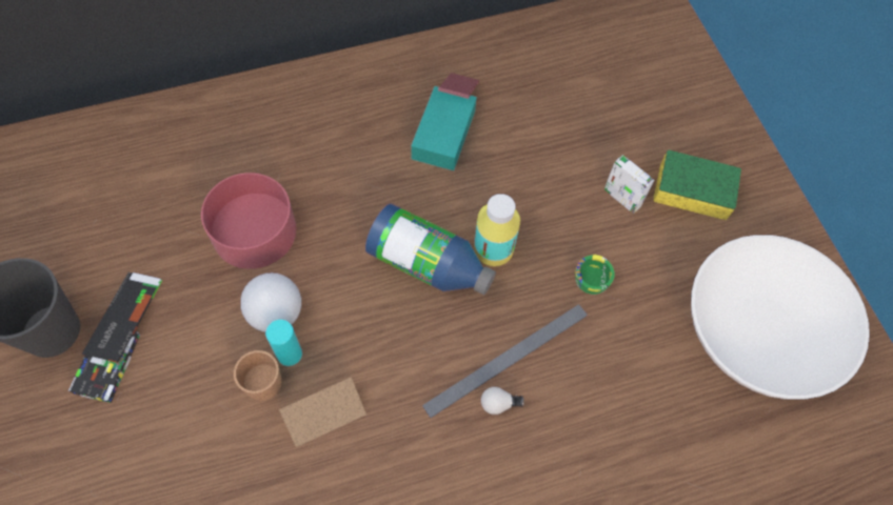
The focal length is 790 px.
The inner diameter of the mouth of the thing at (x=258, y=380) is 4 centimetres.
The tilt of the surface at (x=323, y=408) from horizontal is 46 deg.
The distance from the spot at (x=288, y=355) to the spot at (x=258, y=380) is 5 centimetres.
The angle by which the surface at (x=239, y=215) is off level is 0 deg.
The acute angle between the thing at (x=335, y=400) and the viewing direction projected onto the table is 61 deg.
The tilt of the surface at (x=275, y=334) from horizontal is 0 deg.
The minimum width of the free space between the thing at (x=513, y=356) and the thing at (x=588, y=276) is 2 centimetres.
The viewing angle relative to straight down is 26 deg.
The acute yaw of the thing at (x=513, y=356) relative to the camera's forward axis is 53 deg.
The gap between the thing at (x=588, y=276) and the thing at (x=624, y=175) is 9 centimetres.
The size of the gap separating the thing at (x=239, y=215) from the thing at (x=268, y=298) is 3 centimetres.
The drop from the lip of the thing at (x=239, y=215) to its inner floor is 5 centimetres.
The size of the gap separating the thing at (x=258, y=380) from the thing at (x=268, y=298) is 3 centimetres.
